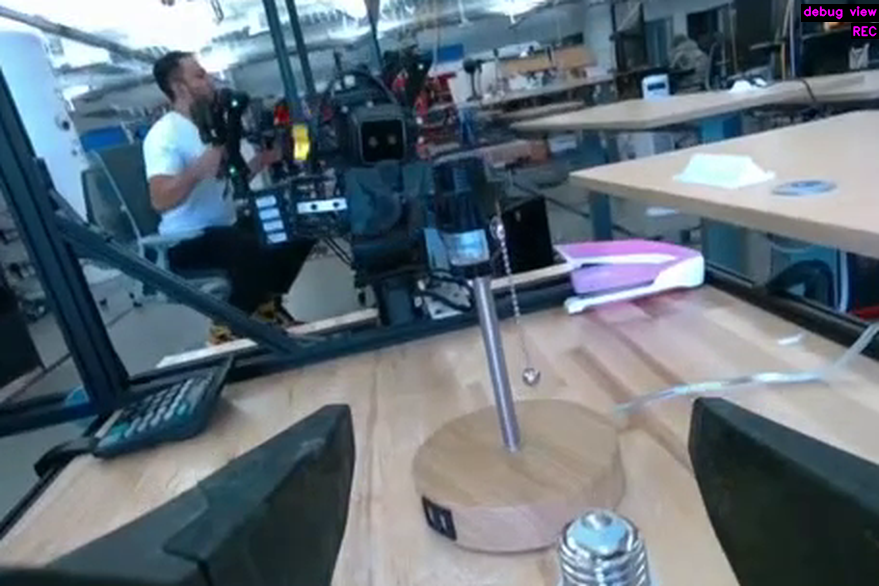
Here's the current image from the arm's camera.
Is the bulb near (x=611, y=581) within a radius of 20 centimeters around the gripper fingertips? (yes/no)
Yes
